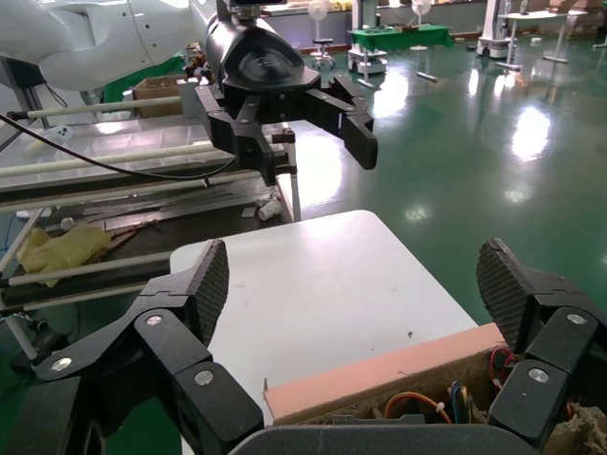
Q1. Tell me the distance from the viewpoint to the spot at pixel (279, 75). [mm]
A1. 354 mm

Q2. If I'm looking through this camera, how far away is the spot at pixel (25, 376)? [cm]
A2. 153.5 cm

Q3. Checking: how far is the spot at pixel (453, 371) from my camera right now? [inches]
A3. 16.5 in

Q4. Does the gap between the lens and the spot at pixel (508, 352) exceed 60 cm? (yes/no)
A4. No

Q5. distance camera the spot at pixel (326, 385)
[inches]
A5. 16.5 in

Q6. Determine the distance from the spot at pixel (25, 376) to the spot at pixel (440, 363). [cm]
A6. 165.4 cm

